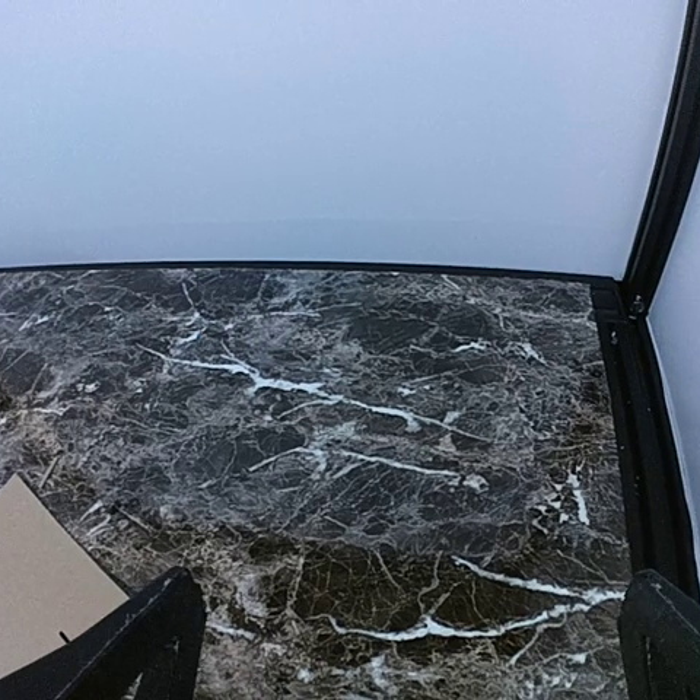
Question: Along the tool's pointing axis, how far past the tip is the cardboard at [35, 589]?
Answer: About 10.1 cm, forward only.

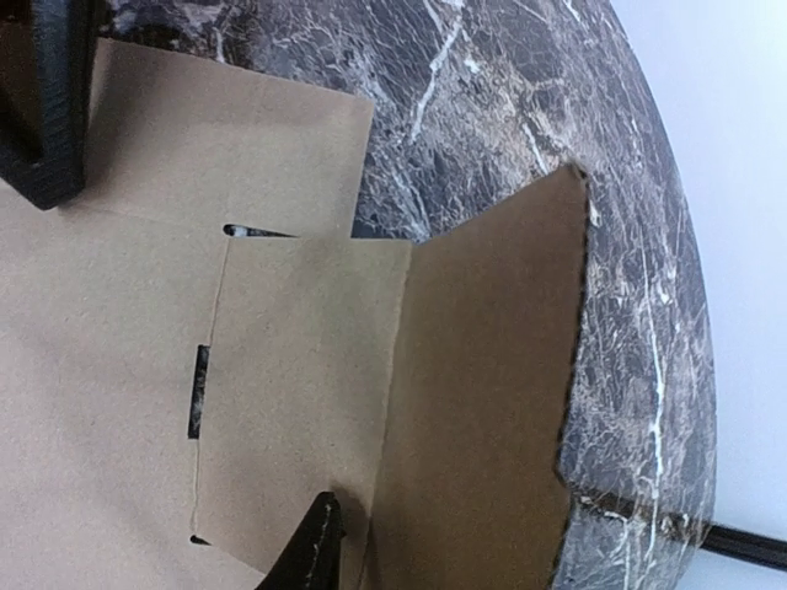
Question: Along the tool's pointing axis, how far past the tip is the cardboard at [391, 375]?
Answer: About 1.4 cm, forward only.

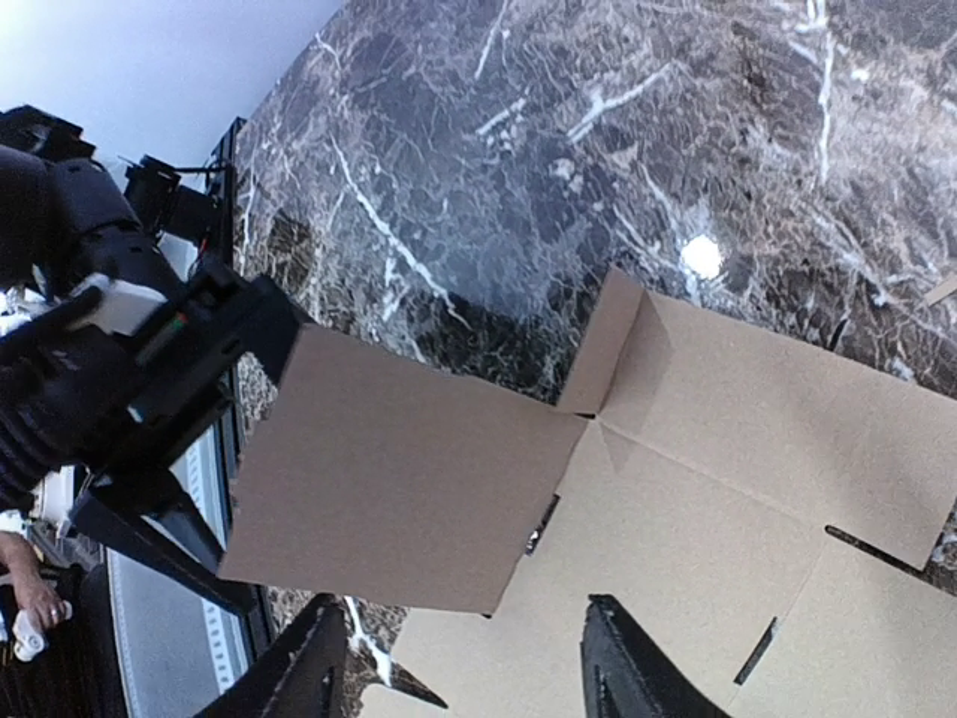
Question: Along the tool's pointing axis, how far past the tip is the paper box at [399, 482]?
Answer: About 7.9 cm, forward only.

